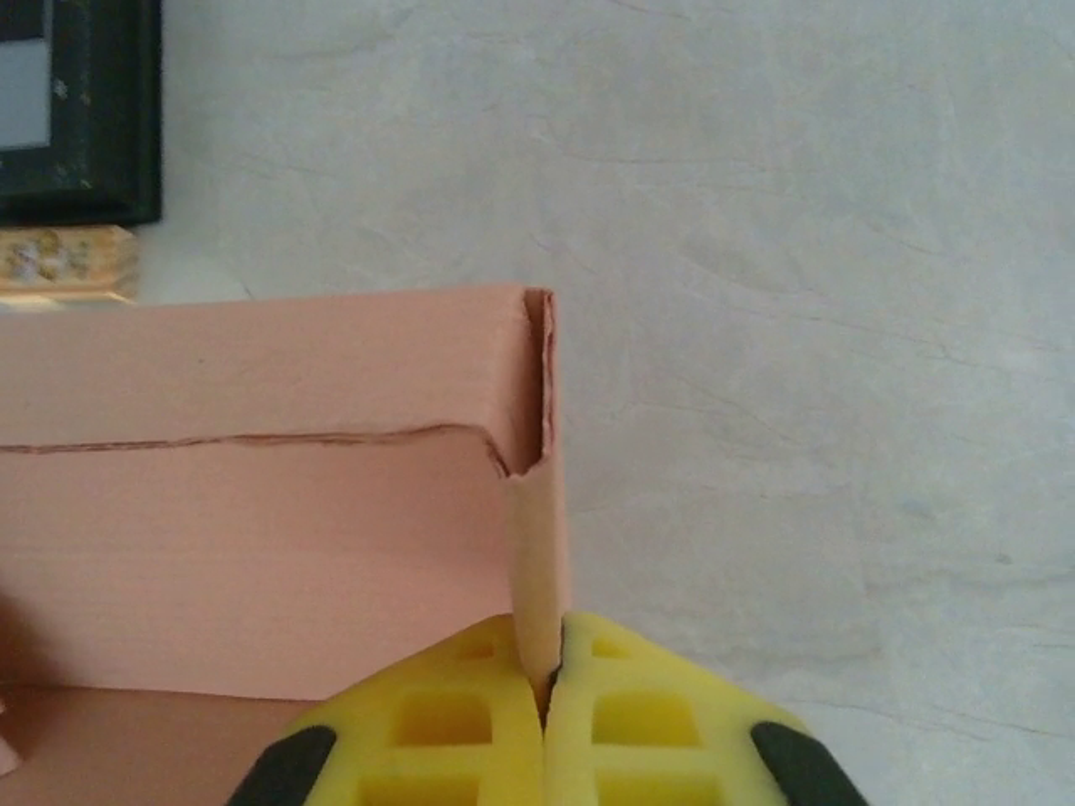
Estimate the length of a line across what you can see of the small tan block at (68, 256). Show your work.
Actual size ≈ 3.0 cm
Endpoints: (68, 228), (70, 300)
Size in pixels = √((70 − 68)² + (300 − 228)²) = 72 px
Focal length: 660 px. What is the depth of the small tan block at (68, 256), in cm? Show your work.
Distance = focal length × actual size ÷ size in pixels = 660 × 3.0 ÷ 72 = 27.5 cm
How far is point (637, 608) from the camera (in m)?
0.25
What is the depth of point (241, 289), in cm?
27.6
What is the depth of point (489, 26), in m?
0.28
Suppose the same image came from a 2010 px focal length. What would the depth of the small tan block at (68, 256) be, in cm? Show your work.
Distance = focal length × actual size ÷ size in pixels = 2010 × 3.0 ÷ 72 = 83.8 cm
